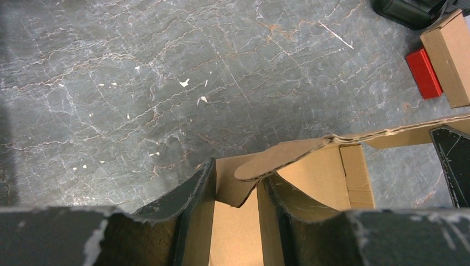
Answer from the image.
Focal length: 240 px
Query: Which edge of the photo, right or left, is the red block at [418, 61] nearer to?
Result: right
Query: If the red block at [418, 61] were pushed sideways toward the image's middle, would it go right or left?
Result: left
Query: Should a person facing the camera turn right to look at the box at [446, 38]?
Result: no
